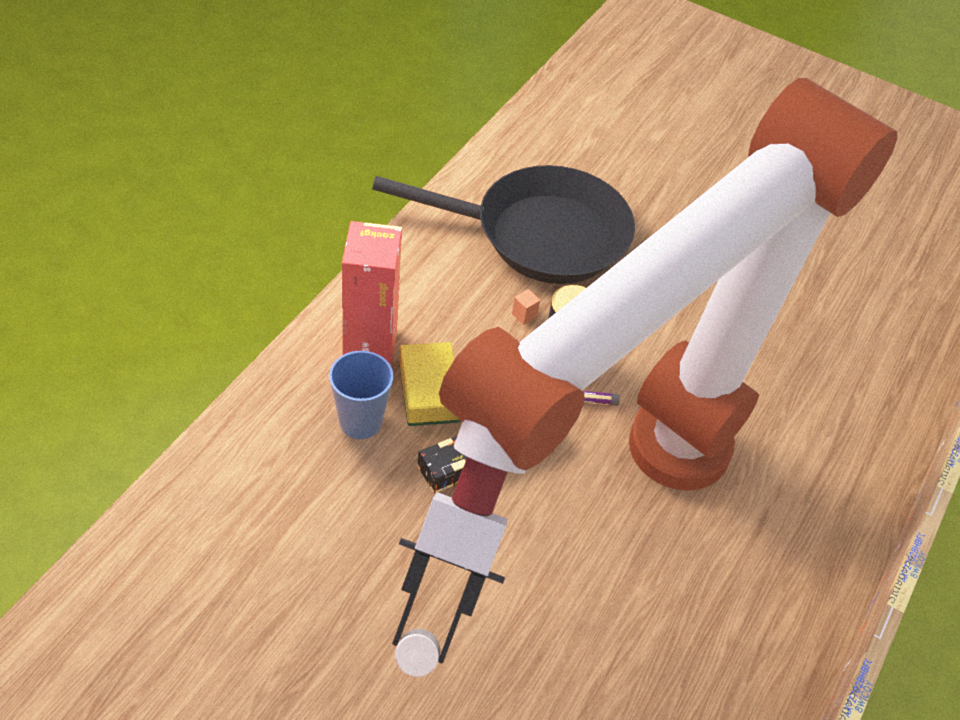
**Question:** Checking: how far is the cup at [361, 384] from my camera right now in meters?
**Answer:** About 1.59 m from the camera.

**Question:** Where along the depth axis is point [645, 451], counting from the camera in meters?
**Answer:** It's roughly 1.57 m from the lens.

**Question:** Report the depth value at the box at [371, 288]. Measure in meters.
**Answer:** 1.53 m, roughly.

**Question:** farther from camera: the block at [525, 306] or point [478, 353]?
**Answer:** The block at [525, 306] is more distant.

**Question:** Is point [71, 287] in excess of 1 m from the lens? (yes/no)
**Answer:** Yes.

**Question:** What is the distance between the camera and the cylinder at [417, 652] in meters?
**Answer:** About 1.28 m.

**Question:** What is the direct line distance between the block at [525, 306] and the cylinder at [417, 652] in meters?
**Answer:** I get 0.60 m.

